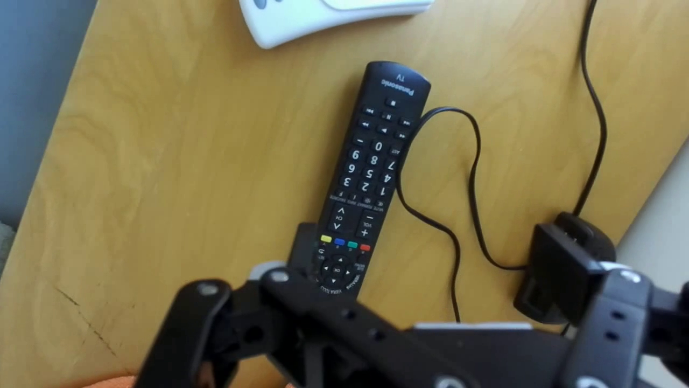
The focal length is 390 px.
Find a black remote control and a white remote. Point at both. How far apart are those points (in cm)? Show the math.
Black remote control: pixel (393, 93), depth: about 28.4 cm
White remote: pixel (281, 19), depth: about 25.0 cm
Gap in the image plane: about 8.4 cm
Depth gap = 28.4 - 25.0 = 3.4 cm
Straight-line distance = sqrt(gap in the image plane^2 + depth gap^2) = sqrt(8.4^2 + 3.4^2) = 9.1 cm
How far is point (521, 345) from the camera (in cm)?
9.0
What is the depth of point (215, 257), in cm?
31.4
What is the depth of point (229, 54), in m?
0.28
